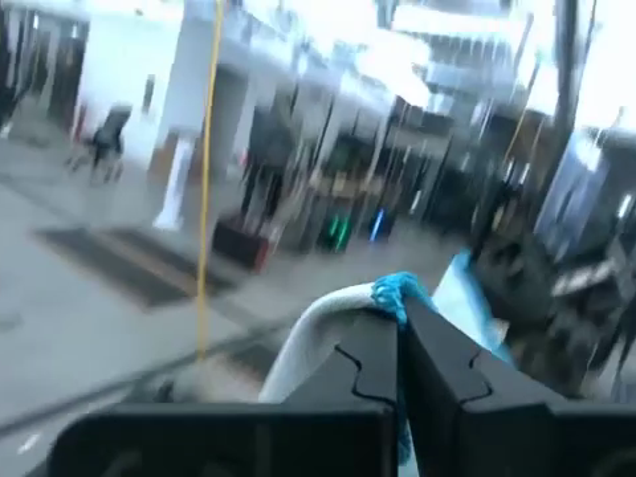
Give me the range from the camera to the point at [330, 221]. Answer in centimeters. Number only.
501.0
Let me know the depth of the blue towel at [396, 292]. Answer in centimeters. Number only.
9.5
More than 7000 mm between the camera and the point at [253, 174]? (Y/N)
N
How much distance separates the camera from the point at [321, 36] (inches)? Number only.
190.3
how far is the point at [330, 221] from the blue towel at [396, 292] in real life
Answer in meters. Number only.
4.921
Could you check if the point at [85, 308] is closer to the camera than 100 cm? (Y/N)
N
